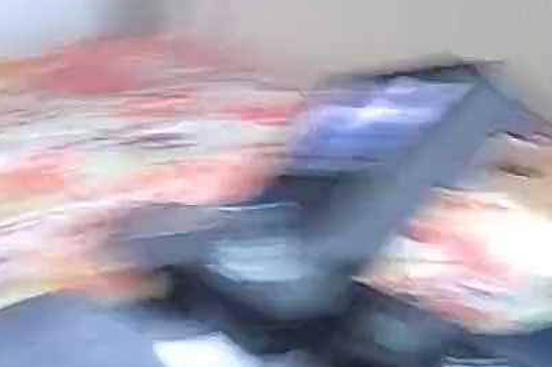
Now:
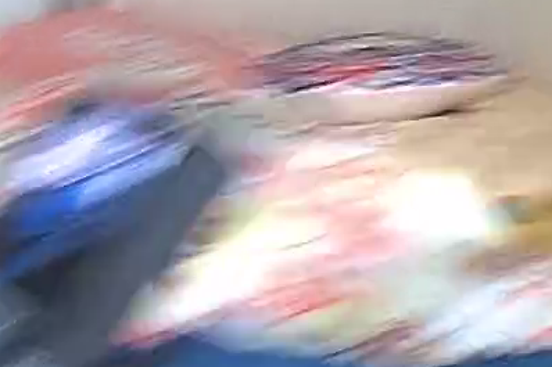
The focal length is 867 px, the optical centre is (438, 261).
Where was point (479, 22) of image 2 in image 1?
[539, 90]
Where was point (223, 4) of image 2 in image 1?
[283, 48]
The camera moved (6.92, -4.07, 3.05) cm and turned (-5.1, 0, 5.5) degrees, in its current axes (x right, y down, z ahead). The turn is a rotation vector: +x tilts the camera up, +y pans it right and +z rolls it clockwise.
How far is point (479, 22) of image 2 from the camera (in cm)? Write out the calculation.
Same point in image 1: (539, 90)
Lens distortion: too large to triangulate
Depth ≈ 135.3 cm
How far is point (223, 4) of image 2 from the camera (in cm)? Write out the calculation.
Same point in image 1: (283, 48)
Lens distortion: too large to triangulate
Depth ≈ 170.3 cm
